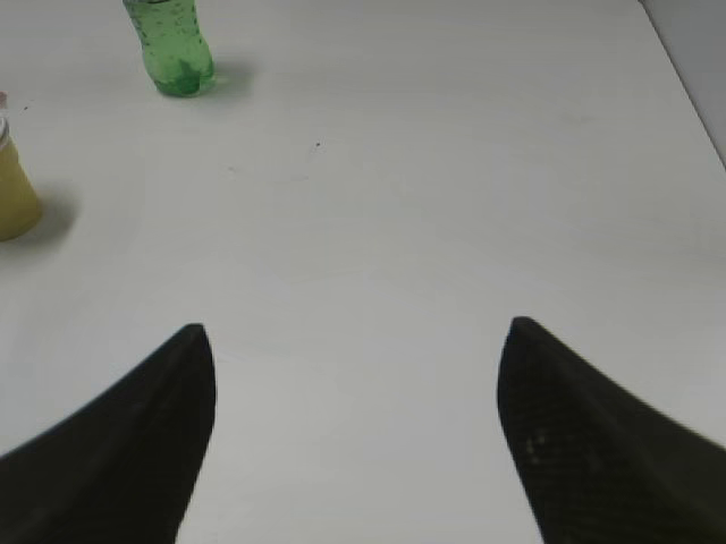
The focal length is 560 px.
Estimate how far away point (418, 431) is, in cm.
32.5
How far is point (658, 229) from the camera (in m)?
0.411
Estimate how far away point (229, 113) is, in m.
0.494
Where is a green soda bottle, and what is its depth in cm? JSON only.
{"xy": [177, 59], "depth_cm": 48.3}
